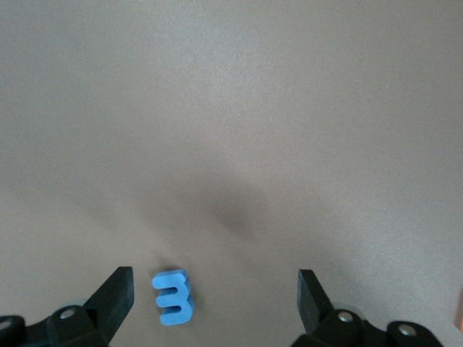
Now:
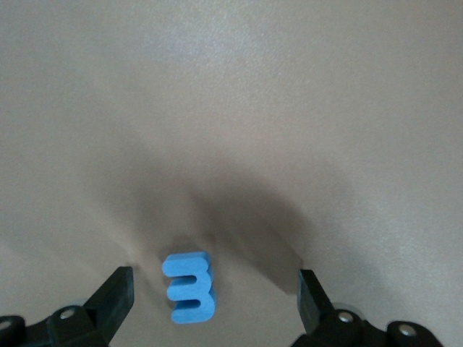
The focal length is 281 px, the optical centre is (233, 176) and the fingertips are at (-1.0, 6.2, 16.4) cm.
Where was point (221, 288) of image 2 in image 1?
[197, 296]
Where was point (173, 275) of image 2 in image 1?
[160, 287]
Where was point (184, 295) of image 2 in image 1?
[169, 302]
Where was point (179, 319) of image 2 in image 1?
[166, 321]
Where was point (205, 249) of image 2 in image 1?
[183, 267]
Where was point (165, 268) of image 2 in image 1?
[154, 283]
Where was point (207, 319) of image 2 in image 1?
[187, 321]
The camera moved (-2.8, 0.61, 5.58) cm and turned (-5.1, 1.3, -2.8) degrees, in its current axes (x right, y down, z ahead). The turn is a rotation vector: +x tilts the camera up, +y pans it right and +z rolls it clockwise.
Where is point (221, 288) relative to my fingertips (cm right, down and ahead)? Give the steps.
Same point in image 1: (197, 296)
Lens distortion: small
Corrected for the turn = (197, 296) rotated by (5.1, -1.3, 2.8) degrees = (187, 266)
Shift in x = 187 - 221 = -34 px
Pixels from centre = 187 - 233 = -46 px
Depth = (focal length * move right - pixels from centre * move ahead) / shift = (281 * (-2.8) - (-46) * 5.58) / (-34) = (-786.8 - (-256.68)) / (-34) = -530.12 / (-34) = 15.6 cm
Right of the camera = (x - centre x) * depth / focal length = (221 - 233) * 15.6 / 281 = -0.7 cm
Down from the camera = (y - centre y) * depth / focal length = (288 - 176) * 15.6 / 281 = 6.2 cm
Offset = (right, down, depth) - fingertips = (-0.7, 6.2, 15.6) - (-1.0, 6.2, 16.4) = (0.3, 0.0, -0.8) cm
Between the fingers? yes
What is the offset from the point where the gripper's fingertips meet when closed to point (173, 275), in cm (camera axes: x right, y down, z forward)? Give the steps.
Same point in image 1: (160, 287)
Lens distortion: small
Corrected for the turn = (160, 287) rotated by (5.1, -1.3, 2.8) degrees = (151, 256)
Shift in x = 151 - 173 = -22 px
Pixels from centre = 151 - 233 = -82 px
Depth = (focal length * move right - pixels from centre * move ahead) / shift = (281 * (-2.8) - (-82) * 5.58) / (-22) = (-786.8 - (-457.56)) / (-22) = -329.24 / (-22) = 15.0 cm
Right of the camera = (x - centre x) * depth / focal length = (173 - 233) * 15.0 / 281 = -3.2 cm
Down from the camera = (y - centre y) * depth / focal length = (275 - 176) * 15.0 / 281 = 5.3 cm
Offset = (right, down, depth) - fingertips = (-3.2, 5.3, 15.0) - (-1.0, 6.2, 16.4) = (-2.2, -0.9, -1.4) cm
Between the fingers? maybe
